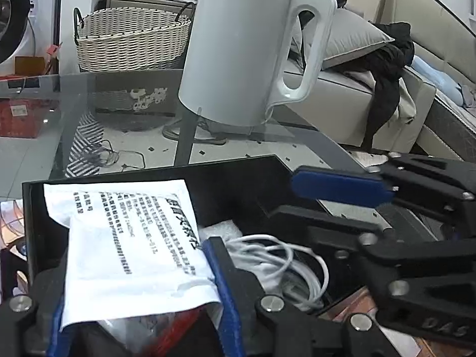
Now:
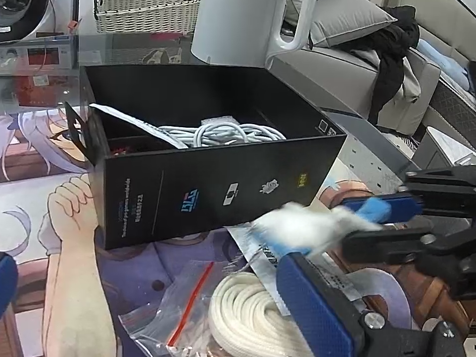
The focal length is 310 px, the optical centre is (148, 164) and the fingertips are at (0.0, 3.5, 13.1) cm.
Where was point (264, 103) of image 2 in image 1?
[271, 200]
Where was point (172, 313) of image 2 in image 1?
out of view
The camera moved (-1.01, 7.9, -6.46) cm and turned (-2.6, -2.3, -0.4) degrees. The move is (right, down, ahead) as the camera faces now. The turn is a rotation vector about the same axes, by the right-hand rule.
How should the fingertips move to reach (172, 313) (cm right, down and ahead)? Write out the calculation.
Match in image 1: out of view, so can't triangulate
Depth ≈ 15.6 cm
Right of the camera ≈ 1.3 cm
Down from the camera ≈ 8.2 cm
From the fingertips = (right, down, depth) - fingertips = (1.3, 8.2, 15.6) - (0.0, 3.5, 13.1) = (1.3, 4.7, 2.5) cm
Between the fingers? no
